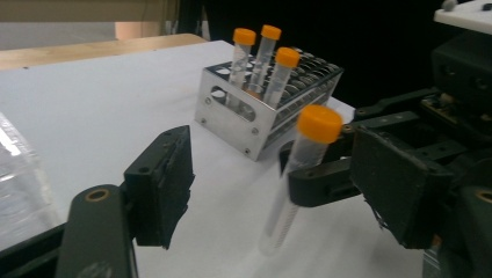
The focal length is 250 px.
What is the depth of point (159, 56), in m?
0.454
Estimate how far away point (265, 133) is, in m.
0.274
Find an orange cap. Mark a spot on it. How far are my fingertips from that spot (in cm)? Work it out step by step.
Where the fingertips would meet: pixel (268, 143), depth ≈ 11.2 cm
Orange cap: pixel (320, 122), depth ≈ 11.9 cm
Ahead = object depth − fingertip depth = 11.9 − 11.2 = 0.7 cm
Right of the fingertips ≈ 2.6 cm
Down from the fingertips ≈ -1.0 cm
Distance = √(ahead² + right² + down²) = √(0.7² + 2.6² + (-1.0)²) = 2.9 cm
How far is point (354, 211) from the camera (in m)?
0.272
